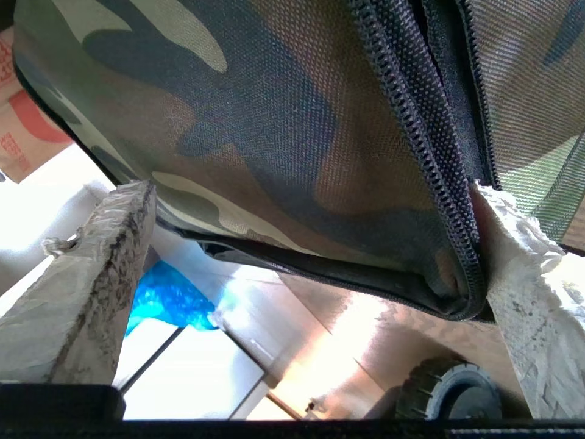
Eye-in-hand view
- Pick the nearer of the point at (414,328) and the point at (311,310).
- the point at (414,328)
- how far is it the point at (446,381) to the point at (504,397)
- ~8.7 cm
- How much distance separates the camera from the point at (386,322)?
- ~62.8 cm
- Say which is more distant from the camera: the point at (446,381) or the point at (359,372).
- the point at (359,372)
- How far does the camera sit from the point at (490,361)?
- ~48.9 cm
